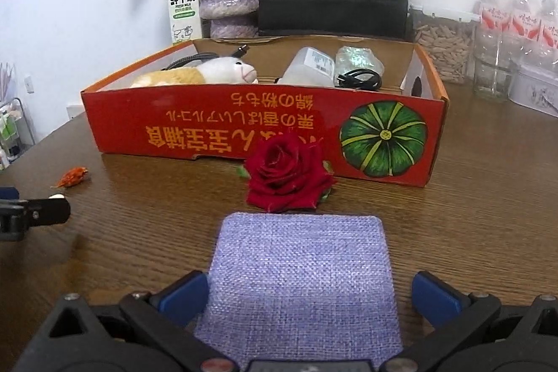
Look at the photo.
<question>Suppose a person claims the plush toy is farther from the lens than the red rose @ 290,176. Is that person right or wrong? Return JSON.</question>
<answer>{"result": "right"}</answer>
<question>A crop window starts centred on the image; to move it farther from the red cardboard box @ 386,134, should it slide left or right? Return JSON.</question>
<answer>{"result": "left"}</answer>
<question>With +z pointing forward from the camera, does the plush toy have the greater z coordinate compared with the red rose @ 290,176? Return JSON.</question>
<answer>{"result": "yes"}</answer>
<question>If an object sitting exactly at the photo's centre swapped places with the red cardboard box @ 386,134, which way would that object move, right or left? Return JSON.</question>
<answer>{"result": "right"}</answer>
